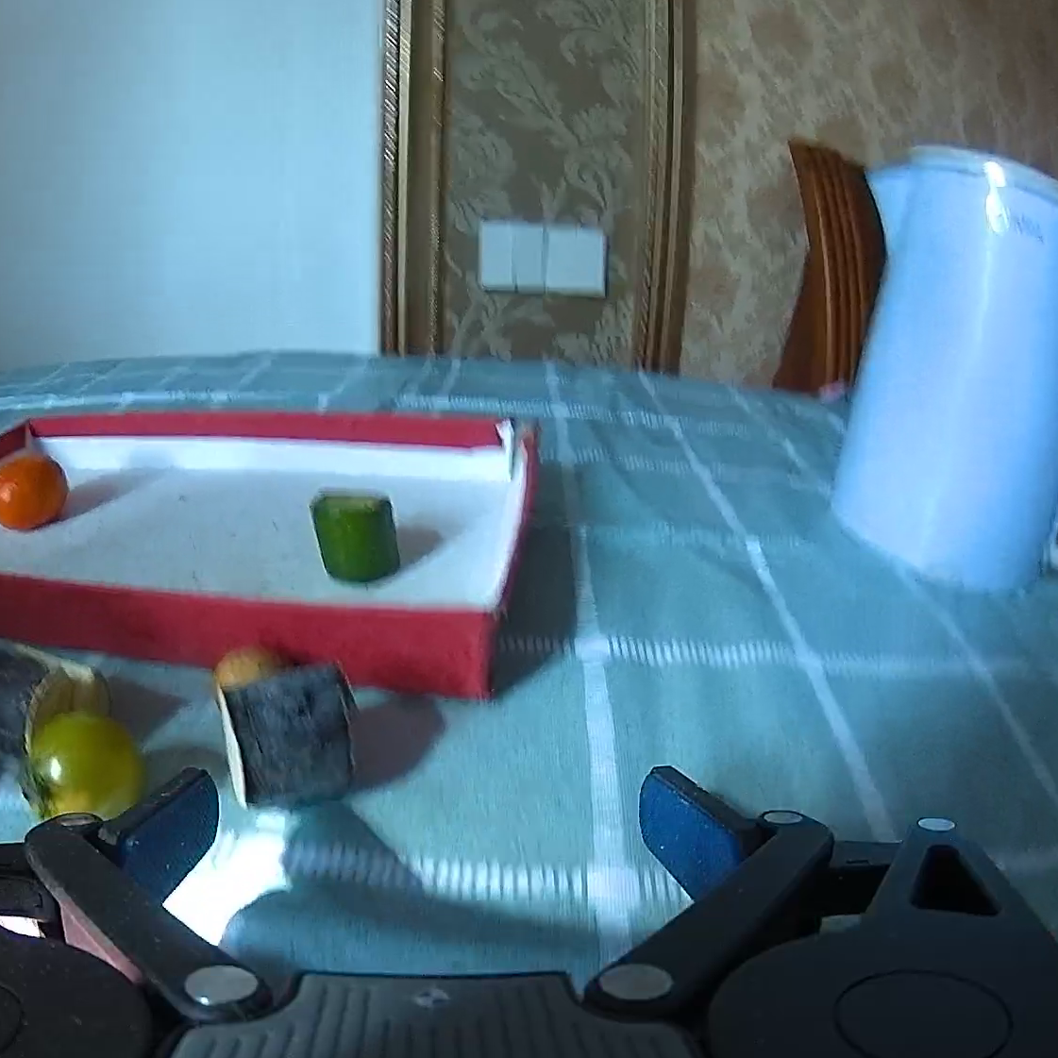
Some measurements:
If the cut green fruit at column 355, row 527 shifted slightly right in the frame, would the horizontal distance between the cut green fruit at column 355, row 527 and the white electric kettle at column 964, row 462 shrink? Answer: yes
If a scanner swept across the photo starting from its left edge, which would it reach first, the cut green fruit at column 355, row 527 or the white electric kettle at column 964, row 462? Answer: the cut green fruit
